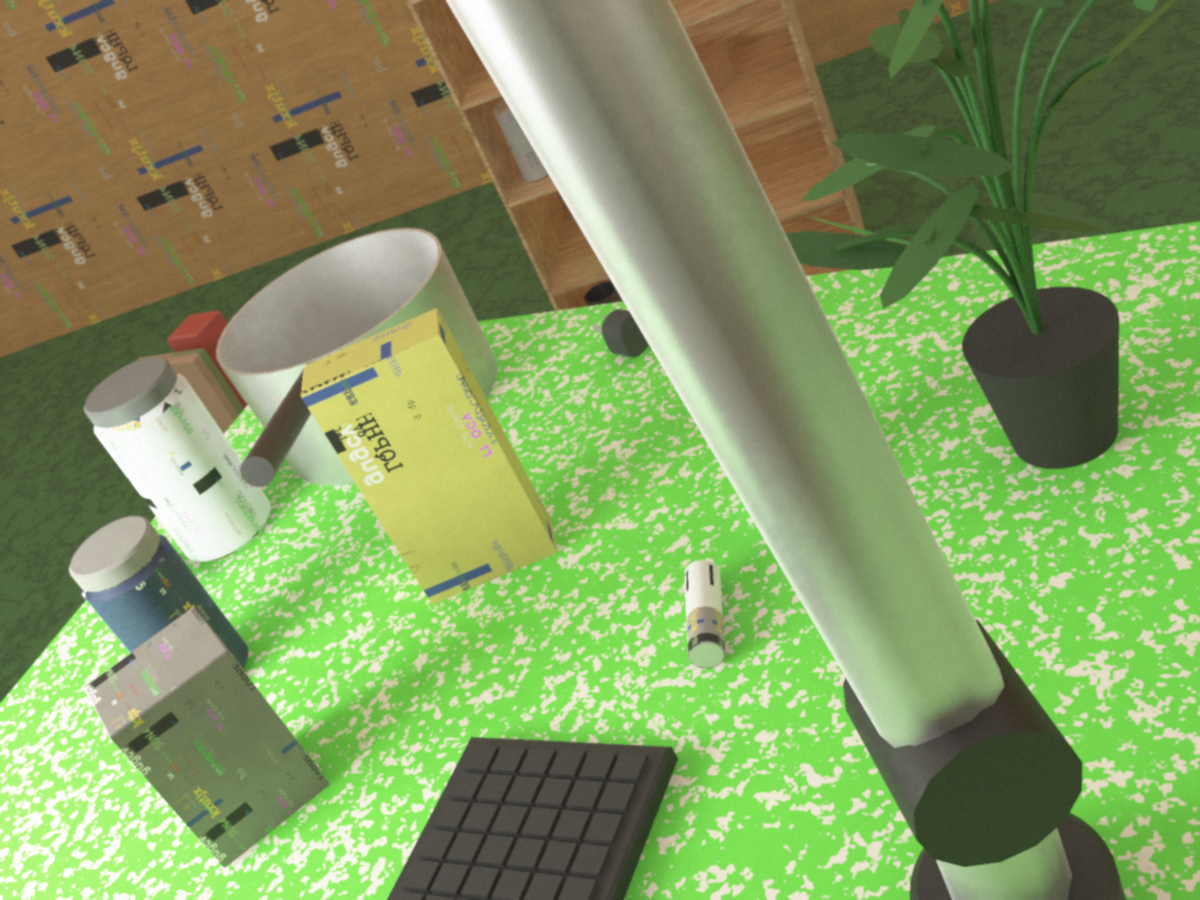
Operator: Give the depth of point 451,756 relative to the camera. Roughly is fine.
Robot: Close to 80 cm.
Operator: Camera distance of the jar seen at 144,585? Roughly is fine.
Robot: It's about 87 cm away.
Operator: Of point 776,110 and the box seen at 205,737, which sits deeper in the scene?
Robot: Looks like point 776,110.
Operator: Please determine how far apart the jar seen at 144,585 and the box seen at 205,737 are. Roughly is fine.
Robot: About 15 cm.
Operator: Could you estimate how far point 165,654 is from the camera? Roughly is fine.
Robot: Roughly 78 cm from the viewpoint.
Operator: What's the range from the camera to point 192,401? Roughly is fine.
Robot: It's roughly 103 cm from the lens.
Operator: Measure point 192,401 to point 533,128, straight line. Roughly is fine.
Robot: The distance is about 74 cm.
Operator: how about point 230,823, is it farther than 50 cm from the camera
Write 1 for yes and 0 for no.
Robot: 1
